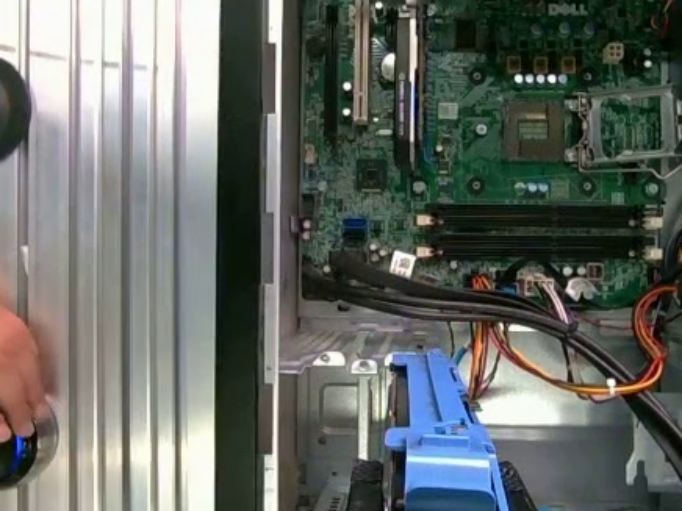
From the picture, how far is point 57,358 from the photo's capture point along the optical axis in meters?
0.475

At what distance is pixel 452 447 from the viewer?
0.440 feet

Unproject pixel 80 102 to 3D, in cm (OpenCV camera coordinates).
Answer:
(-19.0, -11.3, 47.0)

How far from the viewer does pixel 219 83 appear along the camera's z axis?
0.905 feet

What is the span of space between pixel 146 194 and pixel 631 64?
35.3cm

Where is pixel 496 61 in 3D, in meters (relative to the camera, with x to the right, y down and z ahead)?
(0.106, -0.132, 0.410)

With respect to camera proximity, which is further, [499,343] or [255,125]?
[499,343]

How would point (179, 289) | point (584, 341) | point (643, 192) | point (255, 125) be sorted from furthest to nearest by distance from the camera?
point (179, 289)
point (643, 192)
point (584, 341)
point (255, 125)

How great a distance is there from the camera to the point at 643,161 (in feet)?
1.277

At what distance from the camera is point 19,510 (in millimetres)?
478

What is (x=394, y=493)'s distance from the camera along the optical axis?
0.432 ft

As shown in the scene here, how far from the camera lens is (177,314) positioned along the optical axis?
46.2 centimetres

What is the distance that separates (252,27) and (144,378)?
28.9 cm

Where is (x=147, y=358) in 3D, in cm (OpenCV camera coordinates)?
(-13.9, 7.5, 46.5)

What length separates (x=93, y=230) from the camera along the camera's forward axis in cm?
47.0

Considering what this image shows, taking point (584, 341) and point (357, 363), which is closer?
point (357, 363)

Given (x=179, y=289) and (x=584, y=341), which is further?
(x=179, y=289)

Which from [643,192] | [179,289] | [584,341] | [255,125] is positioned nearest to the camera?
[255,125]

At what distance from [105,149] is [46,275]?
10.3cm

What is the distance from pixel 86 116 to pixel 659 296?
42.2 cm

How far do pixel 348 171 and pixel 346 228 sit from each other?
4.0cm

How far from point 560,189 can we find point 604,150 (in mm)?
39

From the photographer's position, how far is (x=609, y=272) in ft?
1.314
